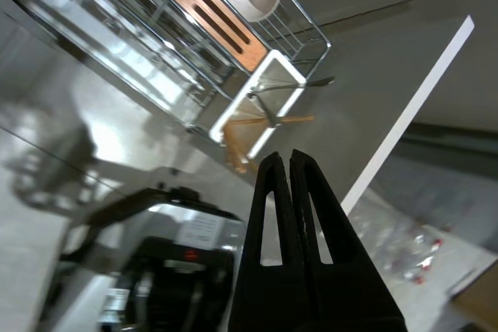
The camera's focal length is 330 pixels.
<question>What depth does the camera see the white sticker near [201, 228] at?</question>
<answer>85.7 cm</answer>
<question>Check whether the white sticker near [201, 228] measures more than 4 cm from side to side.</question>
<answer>yes</answer>
